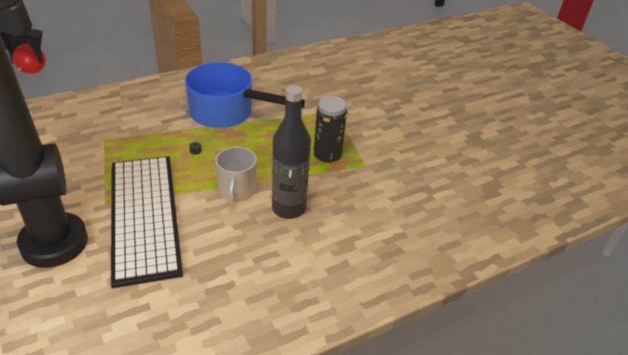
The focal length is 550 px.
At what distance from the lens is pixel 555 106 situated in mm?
1591

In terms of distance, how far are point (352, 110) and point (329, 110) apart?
0.287 m

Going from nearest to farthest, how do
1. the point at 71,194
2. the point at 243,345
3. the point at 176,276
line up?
the point at 243,345, the point at 176,276, the point at 71,194

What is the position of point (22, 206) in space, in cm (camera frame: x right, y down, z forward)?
(-51.5, 5.2, 97.7)

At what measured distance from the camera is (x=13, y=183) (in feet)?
3.029

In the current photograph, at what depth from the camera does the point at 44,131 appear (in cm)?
136.2

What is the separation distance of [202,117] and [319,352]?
2.308ft

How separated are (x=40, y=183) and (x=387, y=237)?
2.195 feet

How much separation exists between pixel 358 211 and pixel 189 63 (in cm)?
152.5

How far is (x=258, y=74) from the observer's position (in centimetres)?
162.4

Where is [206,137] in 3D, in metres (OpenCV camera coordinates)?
(-0.268, -0.101, 1.383)

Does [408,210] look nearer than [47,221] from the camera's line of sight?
No

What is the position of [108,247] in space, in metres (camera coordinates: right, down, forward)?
(-0.408, 0.139, 1.096)

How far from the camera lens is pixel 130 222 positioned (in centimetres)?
112.6

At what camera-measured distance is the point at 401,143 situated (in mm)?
1413

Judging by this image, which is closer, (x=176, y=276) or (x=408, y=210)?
(x=176, y=276)

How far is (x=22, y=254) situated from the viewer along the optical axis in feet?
3.409

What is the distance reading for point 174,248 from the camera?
1081mm

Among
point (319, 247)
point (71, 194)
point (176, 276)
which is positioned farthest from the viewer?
point (71, 194)

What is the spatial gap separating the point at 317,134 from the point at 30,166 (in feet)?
2.015

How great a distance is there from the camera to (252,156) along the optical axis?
1218 mm

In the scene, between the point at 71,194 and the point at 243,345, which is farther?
the point at 71,194

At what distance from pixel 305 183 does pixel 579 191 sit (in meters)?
0.671
